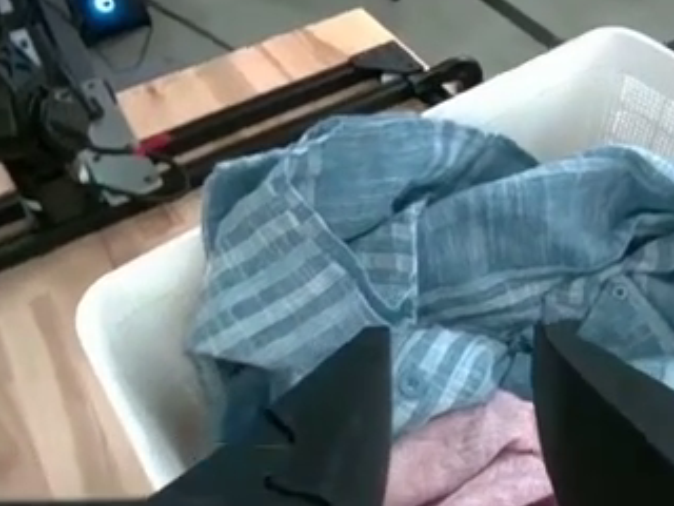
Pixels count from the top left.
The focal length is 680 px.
Question: Which object has the greater depth, point (152, 163) or point (175, 454)?
Answer: Point (152, 163) is the farther one.

Question: Which object has the greater depth, point (281, 167) or point (536, 300)?
Answer: Point (536, 300) is the farther one.

Question: Which object has the greater depth, the pink cloth at (458, 422) or point (28, 405)?
Answer: Point (28, 405) is the farther one.

Question: what depth is point (590, 401) at
Answer: About 8.0 cm.

Question: Can you tell how far point (335, 410) is from the camera?
Answer: Depth: 7.6 cm.

